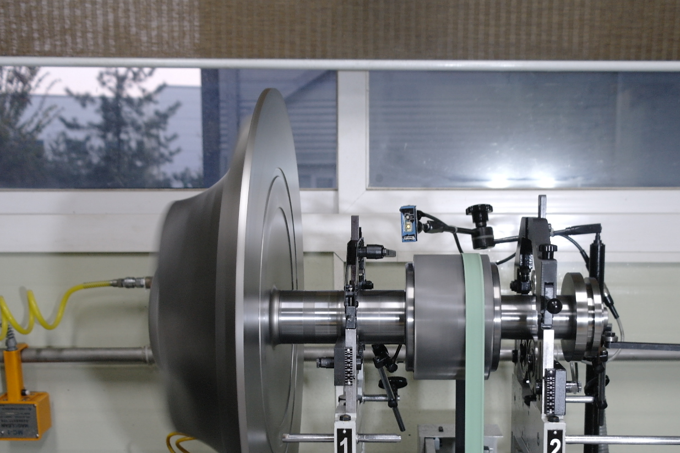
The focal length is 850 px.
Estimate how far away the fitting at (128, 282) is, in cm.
192.0
